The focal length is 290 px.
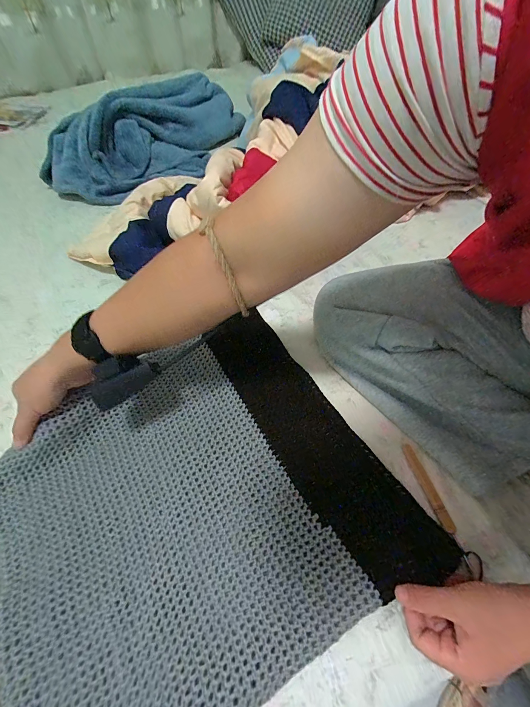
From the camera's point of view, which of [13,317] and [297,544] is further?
[13,317]

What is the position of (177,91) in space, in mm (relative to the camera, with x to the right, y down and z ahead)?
(-215, -641, 719)

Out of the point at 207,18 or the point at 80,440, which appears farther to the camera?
the point at 207,18

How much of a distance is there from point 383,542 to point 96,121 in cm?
93.0

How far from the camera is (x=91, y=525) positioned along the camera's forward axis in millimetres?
314

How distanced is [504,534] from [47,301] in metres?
0.718

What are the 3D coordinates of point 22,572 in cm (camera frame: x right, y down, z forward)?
(-23.7, 21.4, 28.7)

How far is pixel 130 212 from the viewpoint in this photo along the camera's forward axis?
0.561m

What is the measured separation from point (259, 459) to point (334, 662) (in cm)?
18.7

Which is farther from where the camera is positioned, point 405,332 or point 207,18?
point 207,18

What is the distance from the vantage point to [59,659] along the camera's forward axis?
0.828ft

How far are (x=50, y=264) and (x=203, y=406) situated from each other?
0.435 meters

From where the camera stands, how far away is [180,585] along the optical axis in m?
0.281

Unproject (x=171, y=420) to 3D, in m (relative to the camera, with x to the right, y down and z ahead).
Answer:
(-0.120, 0.086, 0.375)

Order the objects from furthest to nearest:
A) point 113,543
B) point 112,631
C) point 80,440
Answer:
point 80,440
point 113,543
point 112,631

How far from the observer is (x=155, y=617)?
0.268m

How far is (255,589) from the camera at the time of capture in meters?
0.277

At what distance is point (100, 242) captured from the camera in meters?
0.545

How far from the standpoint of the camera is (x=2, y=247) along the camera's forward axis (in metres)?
0.588

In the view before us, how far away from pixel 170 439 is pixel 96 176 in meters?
0.689

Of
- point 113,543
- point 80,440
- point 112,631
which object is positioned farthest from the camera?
point 80,440

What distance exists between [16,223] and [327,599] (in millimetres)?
850

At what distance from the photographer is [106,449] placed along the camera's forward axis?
355mm
